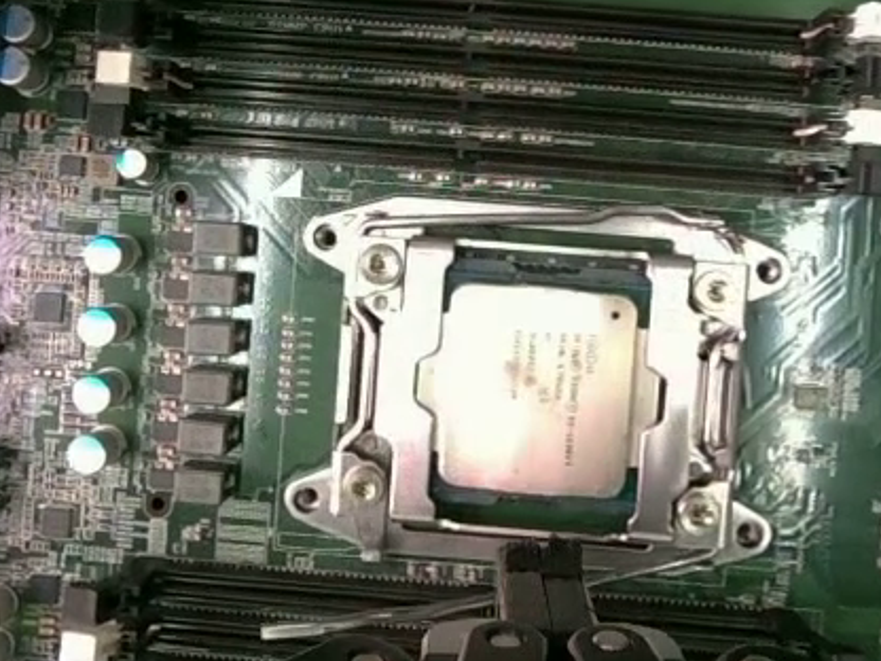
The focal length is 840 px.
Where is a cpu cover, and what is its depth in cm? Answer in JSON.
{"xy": [371, 359], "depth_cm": 17.4}
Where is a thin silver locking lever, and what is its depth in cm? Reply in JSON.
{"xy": [297, 630], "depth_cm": 17.1}
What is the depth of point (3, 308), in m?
0.180
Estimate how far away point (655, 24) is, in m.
0.176
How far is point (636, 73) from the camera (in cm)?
17.6
